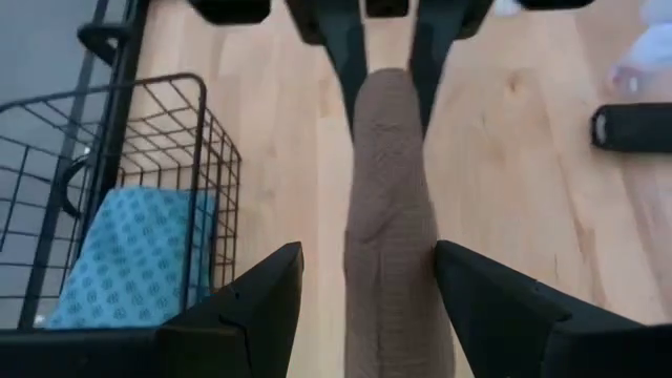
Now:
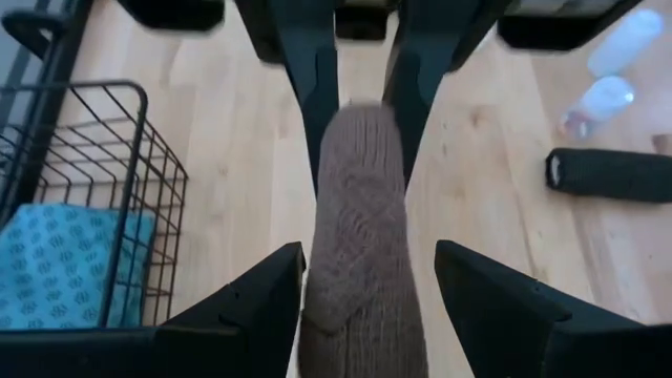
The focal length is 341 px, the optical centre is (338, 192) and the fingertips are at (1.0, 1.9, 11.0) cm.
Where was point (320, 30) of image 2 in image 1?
[353, 11]
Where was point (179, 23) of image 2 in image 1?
[237, 18]
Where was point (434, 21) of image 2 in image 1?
out of view
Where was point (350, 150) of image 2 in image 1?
[376, 104]
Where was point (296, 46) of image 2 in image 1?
[332, 26]
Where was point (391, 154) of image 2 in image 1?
[410, 107]
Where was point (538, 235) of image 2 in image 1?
[583, 196]
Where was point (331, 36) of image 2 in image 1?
[359, 13]
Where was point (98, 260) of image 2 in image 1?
[173, 233]
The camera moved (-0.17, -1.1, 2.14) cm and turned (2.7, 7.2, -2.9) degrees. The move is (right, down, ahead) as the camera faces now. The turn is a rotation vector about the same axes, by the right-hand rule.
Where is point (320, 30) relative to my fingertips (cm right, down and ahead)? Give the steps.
Match in image 1: (353, 11)
Lens distortion: small
Without the rotation = (353, 11) rotated by (-2.7, -7.2, 2.9) degrees = (319, 31)
Shift in x = 319 - 320 = -1 px, too small to triangulate
Depth by eye: about 9.9 cm
Right of the camera = (x - centre x) * depth / focal length = (320 - 338) * 9.9 / 341 = -0.5 cm
Down from the camera = (y - centre y) * depth / focal length = (30 - 192) * 9.9 / 341 = -4.7 cm
From the fingertips = (right, down, depth) - fingertips = (-0.5, -4.7, 9.9) - (1.0, 1.9, 11.0) = (-1.5, -6.6, -1.1) cm
Would closing now pinch that exact spot? no
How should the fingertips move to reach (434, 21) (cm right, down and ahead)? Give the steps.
Match in image 1: out of view, so can't triangulate
Depth by eye: about 9.7 cm
Right of the camera = (x - centre x) * depth / focal length = (434 - 338) * 9.7 / 341 = 2.7 cm
Down from the camera = (y - centre y) * depth / focal length = (21 - 192) * 9.7 / 341 = -4.9 cm
From the fingertips = (right, down, depth) - fingertips = (2.7, -4.9, 9.7) - (1.0, 1.9, 11.0) = (1.7, -6.8, -1.3) cm
Would closing now pinch that exact spot? no
